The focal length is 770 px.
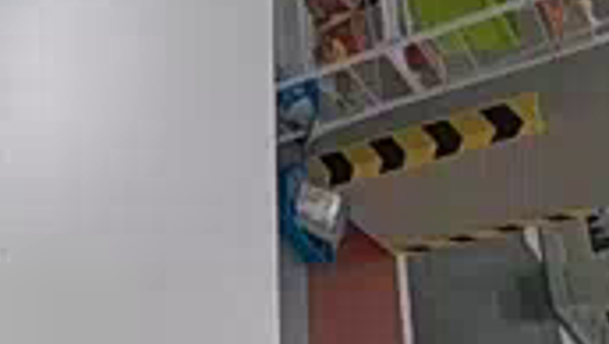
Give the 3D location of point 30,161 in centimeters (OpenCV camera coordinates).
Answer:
(-14.4, -0.5, 39.4)

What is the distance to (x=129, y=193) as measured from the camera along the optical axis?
0.464 metres

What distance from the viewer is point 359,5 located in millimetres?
2133

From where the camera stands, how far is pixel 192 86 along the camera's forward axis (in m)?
0.564

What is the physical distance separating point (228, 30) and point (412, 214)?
2400mm

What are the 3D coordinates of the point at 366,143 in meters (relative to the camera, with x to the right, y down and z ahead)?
(0.199, -0.092, 2.593)

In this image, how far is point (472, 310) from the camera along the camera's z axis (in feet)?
14.255

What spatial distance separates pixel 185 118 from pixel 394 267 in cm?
298.6

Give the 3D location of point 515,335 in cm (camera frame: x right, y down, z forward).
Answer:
(137.3, 107.8, 513.2)

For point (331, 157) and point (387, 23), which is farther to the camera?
point (331, 157)

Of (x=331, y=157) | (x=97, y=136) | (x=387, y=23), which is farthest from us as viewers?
(x=331, y=157)

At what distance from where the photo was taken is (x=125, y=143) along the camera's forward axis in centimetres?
47.2

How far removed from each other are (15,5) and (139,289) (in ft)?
0.576

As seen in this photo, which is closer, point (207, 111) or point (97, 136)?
point (97, 136)

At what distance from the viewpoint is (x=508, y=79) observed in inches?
95.82

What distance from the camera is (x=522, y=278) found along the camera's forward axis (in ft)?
19.340

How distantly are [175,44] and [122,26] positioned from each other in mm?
62

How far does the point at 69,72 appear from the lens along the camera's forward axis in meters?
0.442

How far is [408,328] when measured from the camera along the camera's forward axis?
3360 millimetres

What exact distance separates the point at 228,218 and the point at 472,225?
2598mm

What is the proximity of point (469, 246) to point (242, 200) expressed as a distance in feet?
13.876

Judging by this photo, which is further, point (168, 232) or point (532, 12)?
point (532, 12)

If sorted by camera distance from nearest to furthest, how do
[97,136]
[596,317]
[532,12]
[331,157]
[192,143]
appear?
[97,136] → [192,143] → [532,12] → [331,157] → [596,317]
